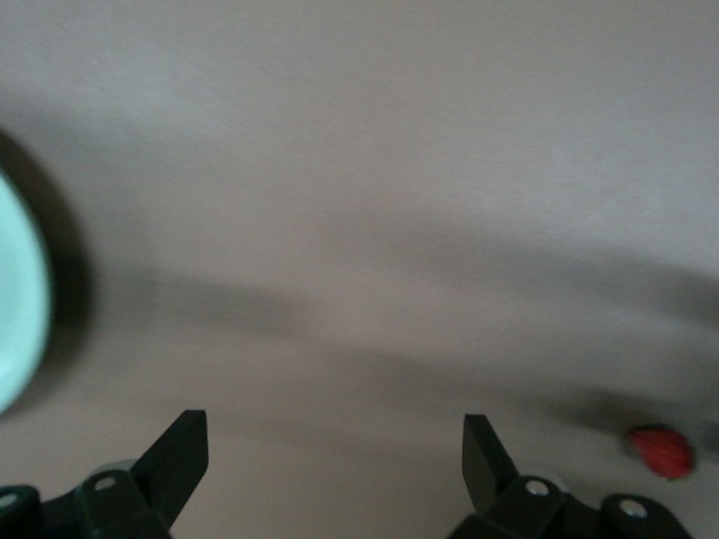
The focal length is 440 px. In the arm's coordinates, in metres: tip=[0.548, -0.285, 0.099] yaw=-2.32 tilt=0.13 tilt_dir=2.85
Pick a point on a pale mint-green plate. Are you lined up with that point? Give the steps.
Pale mint-green plate: pixel (24, 261)
Going straight down, the gripper lands at: (336, 342)
Offset right in the picture ≈ -0.161 m
Offset up in the picture ≈ 0.059 m
Picture right, in the arm's axes = (cos(yaw), sin(yaw)) = (cos(-2.32), sin(-2.32)) = (-0.681, -0.732)
Picture up, in the arm's axes = (-sin(yaw), cos(yaw)) = (0.732, -0.681)
Move = offset right * picture right + offset up * picture up = -0.161 * (-0.681, -0.732) + 0.059 * (0.732, -0.681) = (0.153, 0.078) m
Goal = tip + move = (0.548, -0.285) + (0.153, 0.078) = (0.701, -0.207) m
Distance to move = sqrt(0.153^2 + 0.078^2) = 0.172 m
Lined up (within 0.02 m)? 0.172 >= 0.02, so no
